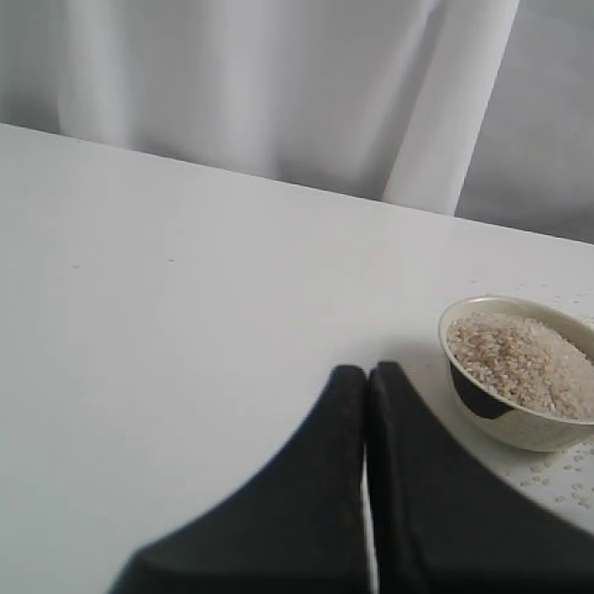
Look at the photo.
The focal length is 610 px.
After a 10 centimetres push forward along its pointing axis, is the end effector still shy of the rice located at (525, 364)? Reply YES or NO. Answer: YES
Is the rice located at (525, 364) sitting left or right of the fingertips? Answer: right
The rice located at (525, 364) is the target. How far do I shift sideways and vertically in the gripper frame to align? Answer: 10.5 centimetres right, then 12.5 centimetres down
